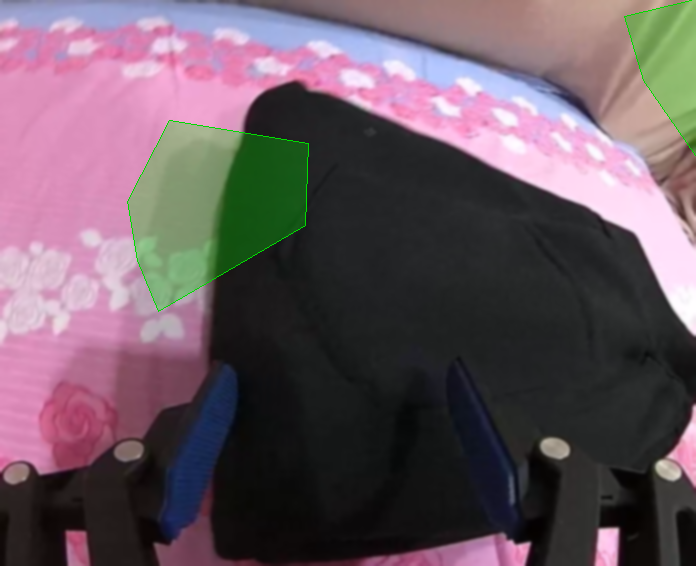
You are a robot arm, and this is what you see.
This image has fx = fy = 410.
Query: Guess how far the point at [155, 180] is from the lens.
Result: 0.231 m
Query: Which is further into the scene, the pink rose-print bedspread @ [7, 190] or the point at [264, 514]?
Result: the pink rose-print bedspread @ [7, 190]
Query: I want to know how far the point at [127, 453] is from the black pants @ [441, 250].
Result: 0.157 m
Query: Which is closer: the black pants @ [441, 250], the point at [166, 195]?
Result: the black pants @ [441, 250]
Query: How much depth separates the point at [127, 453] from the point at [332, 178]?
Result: 0.128 m
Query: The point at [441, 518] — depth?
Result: 0.120 m
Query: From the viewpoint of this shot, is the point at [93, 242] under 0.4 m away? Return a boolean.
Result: true
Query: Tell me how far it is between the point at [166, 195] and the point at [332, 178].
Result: 0.106 m
